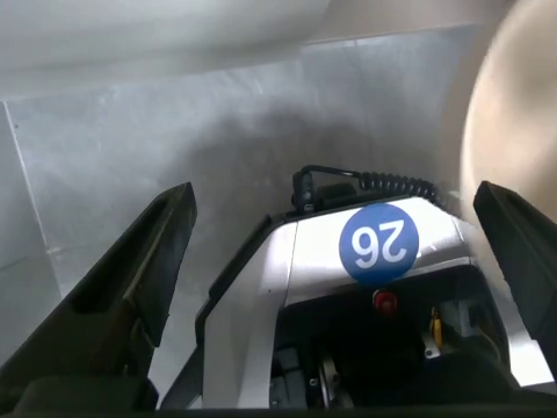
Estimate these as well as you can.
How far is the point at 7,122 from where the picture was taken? 0.585 m
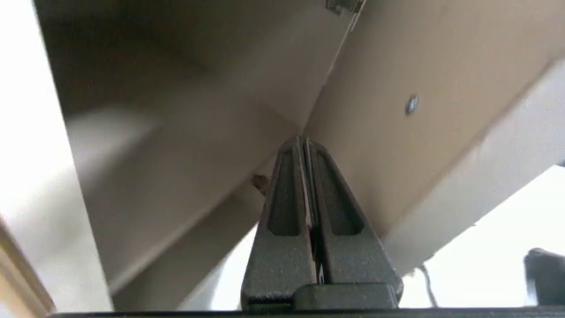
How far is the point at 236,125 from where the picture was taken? 0.481 m
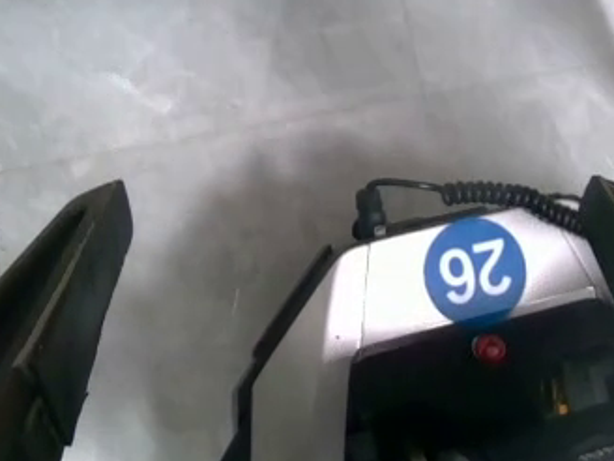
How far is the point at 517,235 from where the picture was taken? 0.542 m
